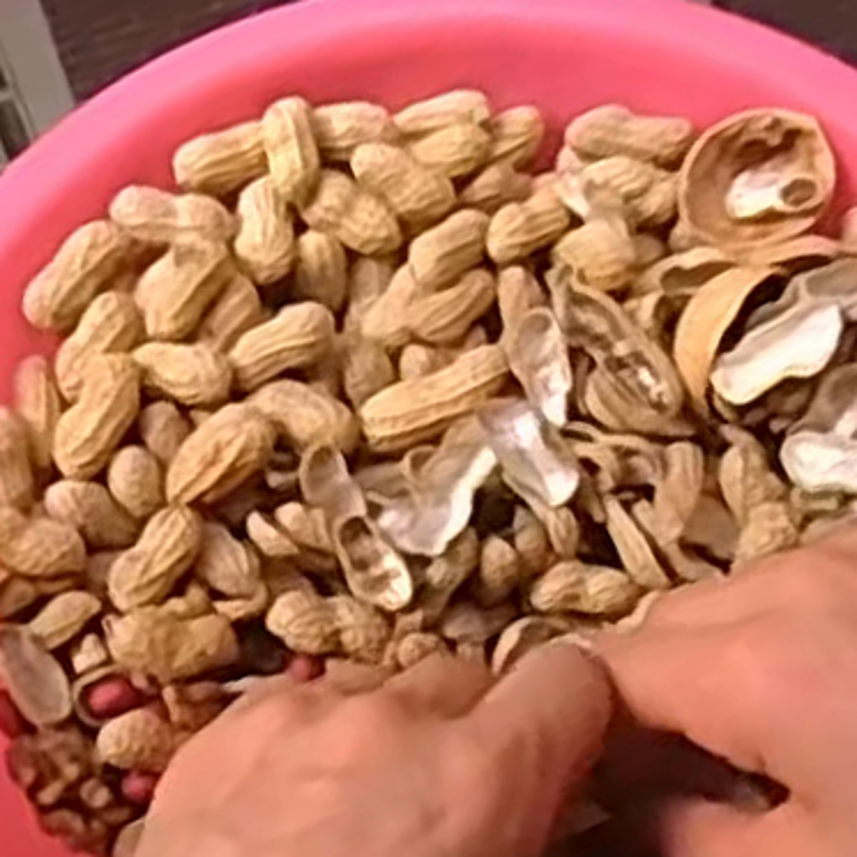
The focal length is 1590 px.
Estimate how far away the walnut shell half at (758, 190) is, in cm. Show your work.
Edges: (679, 179), (838, 179)
True size ≈ 3.6 cm
Apparent size = 838 - 679 = 159 px
Distance = focal length × true size / apparent size = 1590 × 3.6 / 159 = 36.0 cm
